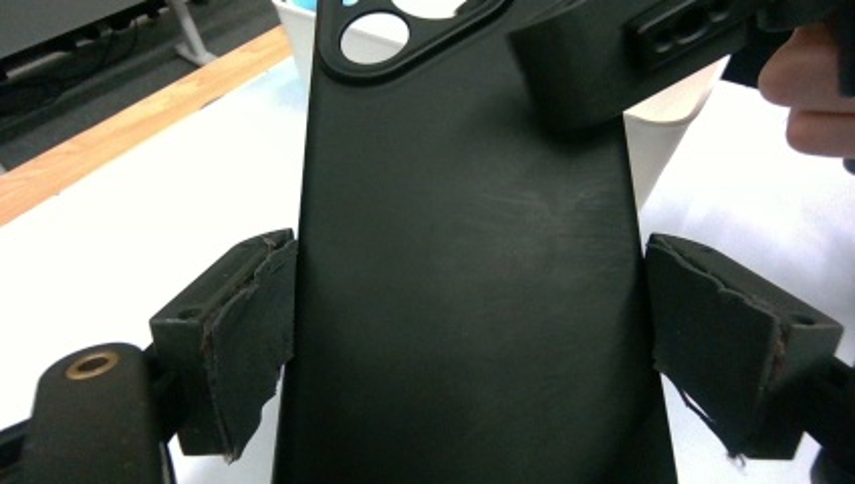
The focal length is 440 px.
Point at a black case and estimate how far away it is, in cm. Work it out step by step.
Pixel: (472, 378)
Opposite edges: (301, 242), (638, 242)
Span in the image = 638 - 301 = 337 px
Real span ≈ 6.6 cm
Depth = focal length * real span / span in the image = 440 * 6.6 / 337 = 8.6 cm
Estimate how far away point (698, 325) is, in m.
0.073
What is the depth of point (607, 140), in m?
0.092
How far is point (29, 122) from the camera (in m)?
1.432
